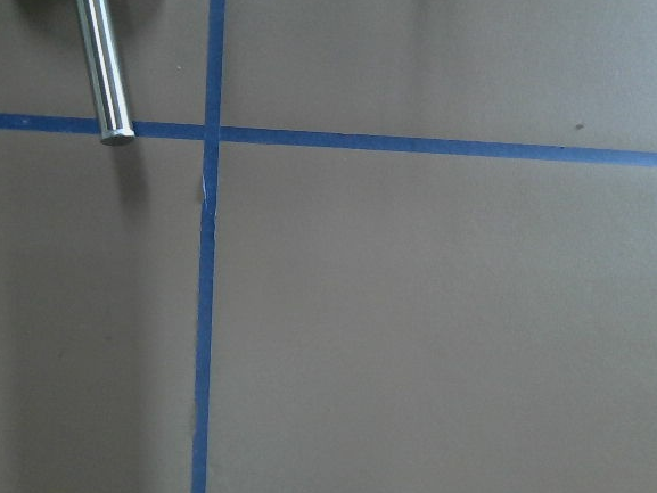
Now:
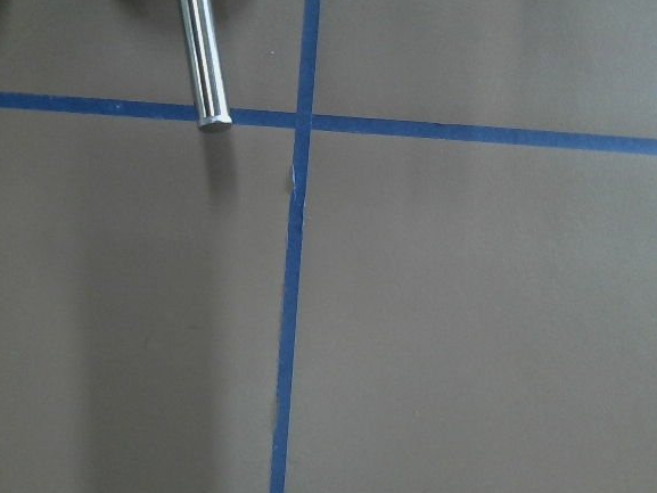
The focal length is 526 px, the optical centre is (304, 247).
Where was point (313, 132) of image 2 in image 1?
[222, 143]
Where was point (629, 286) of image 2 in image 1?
[521, 280]
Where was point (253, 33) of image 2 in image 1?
[159, 49]
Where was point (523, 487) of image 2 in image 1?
[434, 475]
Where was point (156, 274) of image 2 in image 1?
[69, 287]
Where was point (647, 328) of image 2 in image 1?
[539, 319]
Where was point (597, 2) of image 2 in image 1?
[481, 21]
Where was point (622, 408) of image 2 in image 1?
[521, 394]
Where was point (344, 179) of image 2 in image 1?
[253, 188]
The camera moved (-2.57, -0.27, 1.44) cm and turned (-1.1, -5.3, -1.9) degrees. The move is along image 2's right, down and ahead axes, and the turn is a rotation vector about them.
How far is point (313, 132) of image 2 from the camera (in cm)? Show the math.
Same point in image 1: (222, 143)
Lens distortion: small
With the camera's turn undone = (222, 143) rotated by (1.1, 5.3, 1.9) degrees = (275, 132)
Parallax in x = 275 - 313 = -38 px
Pixels from centre = 275 - 304 = -29 px
Depth = (focal length * move right - pixels from centre * move ahead) / parallax = (526 * (-2.57) - (-29) * 1.44) / (-38) = (-1351.82 - (-41.76)) / (-38) = -1310.06 / (-38) = 34.5 cm
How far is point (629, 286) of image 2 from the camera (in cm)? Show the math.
Same point in image 1: (521, 280)
Lens distortion: small
With the camera's turn undone = (521, 280) rotated by (1.1, 5.3, 1.9) degrees = (579, 279)
Parallax in x = 579 - 629 = -50 px
Pixels from centre = 579 - 304 = 275 px
Depth = (focal length * move right - pixels from centre * move ahead) / parallax = (526 * (-2.57) - 275 * 1.44) / (-50) = (-1351.82 - 396) / (-50) = -1747.82 / (-50) = 35.0 cm
